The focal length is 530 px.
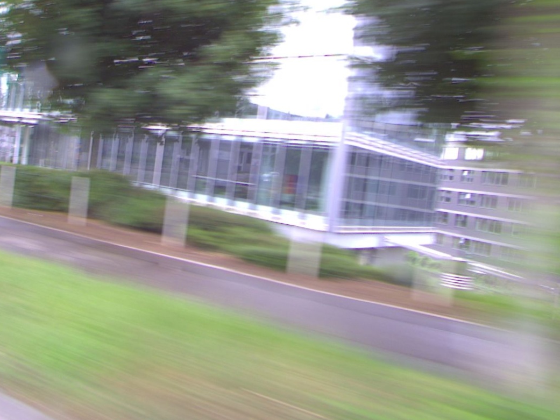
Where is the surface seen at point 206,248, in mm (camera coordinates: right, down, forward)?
(-1373, 685, 9797)

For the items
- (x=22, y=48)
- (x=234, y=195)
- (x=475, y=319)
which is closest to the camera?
(x=475, y=319)

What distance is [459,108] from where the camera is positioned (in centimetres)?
811

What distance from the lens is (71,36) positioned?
9.55 meters

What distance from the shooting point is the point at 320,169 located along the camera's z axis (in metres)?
30.6

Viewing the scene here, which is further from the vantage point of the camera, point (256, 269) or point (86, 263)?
point (256, 269)

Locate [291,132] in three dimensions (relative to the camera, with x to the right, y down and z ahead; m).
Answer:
(0.50, -3.52, 24.98)

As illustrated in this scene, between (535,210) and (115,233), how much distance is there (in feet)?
29.2

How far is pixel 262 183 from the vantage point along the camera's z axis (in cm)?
2654

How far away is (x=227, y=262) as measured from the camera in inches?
362

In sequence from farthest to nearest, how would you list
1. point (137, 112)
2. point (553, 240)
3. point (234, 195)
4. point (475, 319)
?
1. point (234, 195)
2. point (137, 112)
3. point (475, 319)
4. point (553, 240)

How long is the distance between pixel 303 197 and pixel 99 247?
16.1 metres

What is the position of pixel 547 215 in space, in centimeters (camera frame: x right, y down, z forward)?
(133, 2, 282)

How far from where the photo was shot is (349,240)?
25100mm

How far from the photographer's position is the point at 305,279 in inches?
336

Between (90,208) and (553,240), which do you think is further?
(90,208)

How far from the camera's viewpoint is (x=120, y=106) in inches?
385

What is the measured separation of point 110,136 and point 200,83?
2.34 metres

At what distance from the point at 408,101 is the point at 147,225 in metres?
5.52

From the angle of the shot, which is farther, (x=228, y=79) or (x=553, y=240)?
(x=228, y=79)

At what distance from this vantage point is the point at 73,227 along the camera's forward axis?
10.6 m

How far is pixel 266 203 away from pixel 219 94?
16114 mm

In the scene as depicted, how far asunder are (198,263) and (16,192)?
588 cm
